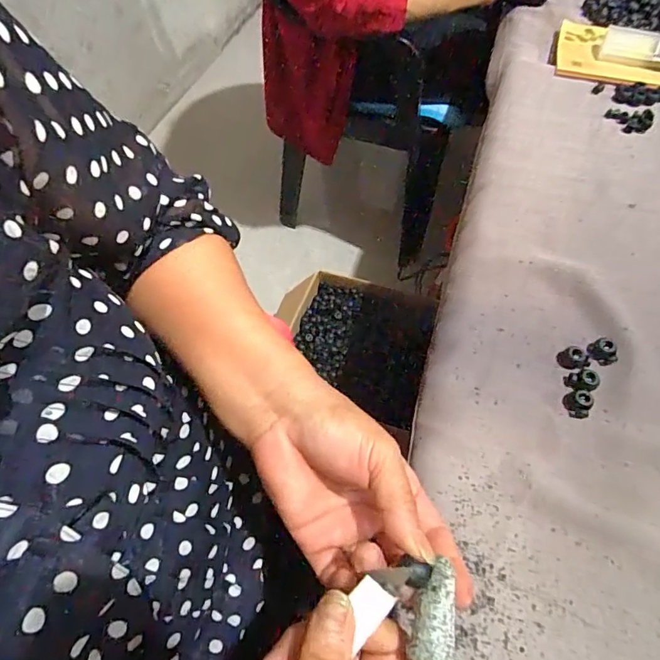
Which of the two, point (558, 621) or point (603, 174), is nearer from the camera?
point (558, 621)

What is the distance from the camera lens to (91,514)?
0.669ft

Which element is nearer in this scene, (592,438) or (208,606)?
(208,606)

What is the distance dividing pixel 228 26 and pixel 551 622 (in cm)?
186.3

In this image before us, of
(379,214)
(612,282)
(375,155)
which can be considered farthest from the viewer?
(379,214)

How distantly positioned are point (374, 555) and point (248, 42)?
184.6 cm

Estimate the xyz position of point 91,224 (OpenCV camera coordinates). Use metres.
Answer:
(-0.123, -0.054, 0.244)

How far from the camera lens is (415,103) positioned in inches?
33.59

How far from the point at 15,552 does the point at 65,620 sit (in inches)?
1.31

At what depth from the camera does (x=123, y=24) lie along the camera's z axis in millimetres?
1181

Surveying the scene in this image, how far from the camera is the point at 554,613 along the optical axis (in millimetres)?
277

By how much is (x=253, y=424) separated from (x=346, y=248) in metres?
0.90

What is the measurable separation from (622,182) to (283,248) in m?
0.82

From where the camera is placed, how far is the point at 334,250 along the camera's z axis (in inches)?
45.09

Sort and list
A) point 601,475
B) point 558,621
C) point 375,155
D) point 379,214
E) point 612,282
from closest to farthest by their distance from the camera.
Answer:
point 558,621 < point 601,475 < point 612,282 < point 375,155 < point 379,214

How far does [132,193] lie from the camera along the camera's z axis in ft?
0.90

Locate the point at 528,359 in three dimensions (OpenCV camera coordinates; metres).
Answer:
(0.151, 0.023, 0.361)

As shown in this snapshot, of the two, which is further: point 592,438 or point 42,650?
point 592,438

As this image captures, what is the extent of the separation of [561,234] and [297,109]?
607mm

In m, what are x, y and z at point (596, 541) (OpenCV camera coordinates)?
(0.166, 0.131, 0.295)

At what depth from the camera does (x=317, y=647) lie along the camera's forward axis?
20.5cm

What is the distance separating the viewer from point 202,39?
1.47 metres

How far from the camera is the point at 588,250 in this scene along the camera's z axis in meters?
0.41
